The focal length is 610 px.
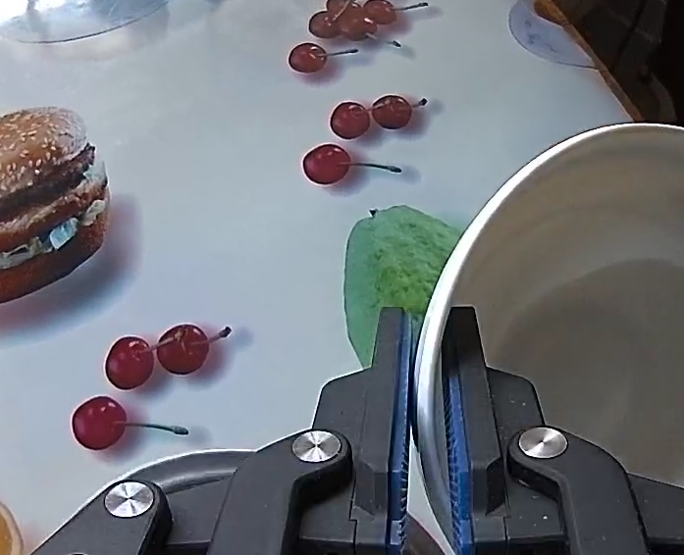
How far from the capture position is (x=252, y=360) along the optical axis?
0.219m

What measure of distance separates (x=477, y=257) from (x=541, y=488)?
0.057m

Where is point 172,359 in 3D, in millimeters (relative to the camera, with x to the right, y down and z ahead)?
(-62, 31, 213)

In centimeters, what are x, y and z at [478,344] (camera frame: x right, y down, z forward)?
(2.3, 1.2, 10.3)

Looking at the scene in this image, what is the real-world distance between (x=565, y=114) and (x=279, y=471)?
0.263m

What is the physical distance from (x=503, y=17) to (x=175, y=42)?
0.583 ft

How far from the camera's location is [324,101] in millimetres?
263

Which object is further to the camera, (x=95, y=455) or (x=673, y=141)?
(x=95, y=455)

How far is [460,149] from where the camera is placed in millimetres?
266

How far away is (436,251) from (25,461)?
0.598 feet

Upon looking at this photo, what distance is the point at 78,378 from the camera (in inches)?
8.03

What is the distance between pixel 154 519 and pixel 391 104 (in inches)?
9.07

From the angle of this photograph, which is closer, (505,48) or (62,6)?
(62,6)

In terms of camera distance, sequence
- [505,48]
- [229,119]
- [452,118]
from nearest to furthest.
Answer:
[229,119] → [452,118] → [505,48]

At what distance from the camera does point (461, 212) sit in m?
0.255

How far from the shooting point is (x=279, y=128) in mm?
254

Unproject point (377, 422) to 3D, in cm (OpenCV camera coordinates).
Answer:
(0.5, 2.2, 8.9)

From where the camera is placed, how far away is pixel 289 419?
0.214 meters

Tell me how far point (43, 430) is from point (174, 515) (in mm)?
147

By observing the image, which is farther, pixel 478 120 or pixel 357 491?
pixel 478 120

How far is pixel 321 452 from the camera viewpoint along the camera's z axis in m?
0.083

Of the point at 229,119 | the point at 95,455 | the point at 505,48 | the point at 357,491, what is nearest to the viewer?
the point at 357,491

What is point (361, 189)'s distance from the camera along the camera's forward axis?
0.251m
